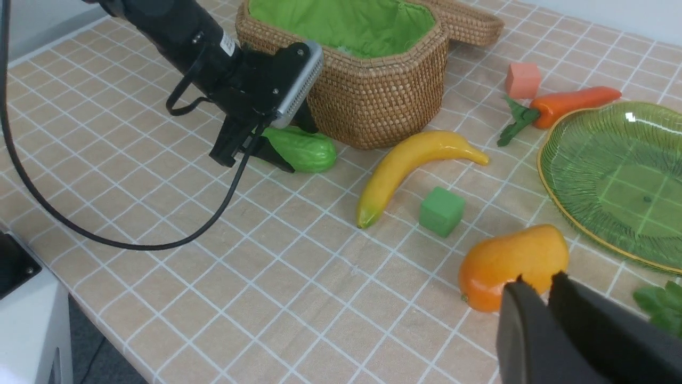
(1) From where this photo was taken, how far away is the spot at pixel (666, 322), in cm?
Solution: It's about 44 centimetres away.
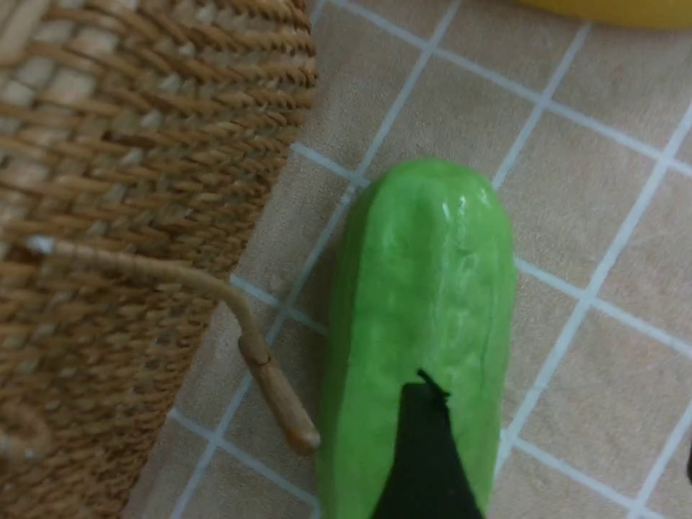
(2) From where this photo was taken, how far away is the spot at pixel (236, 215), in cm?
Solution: It's about 18 centimetres away.
